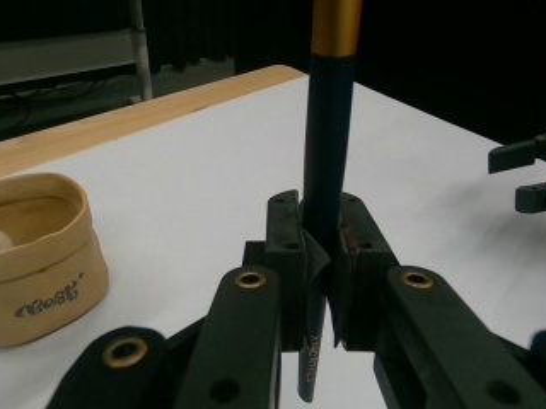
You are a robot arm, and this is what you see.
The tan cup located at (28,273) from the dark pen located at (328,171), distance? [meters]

It comes to 0.186m.

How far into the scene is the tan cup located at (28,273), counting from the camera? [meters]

Estimated at 0.196m.

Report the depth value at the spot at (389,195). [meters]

0.388m.

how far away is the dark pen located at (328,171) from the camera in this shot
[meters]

Estimated at 0.085m.

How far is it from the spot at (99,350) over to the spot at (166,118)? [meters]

It's about 0.475m.

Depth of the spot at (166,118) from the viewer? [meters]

I'd say 0.496m.

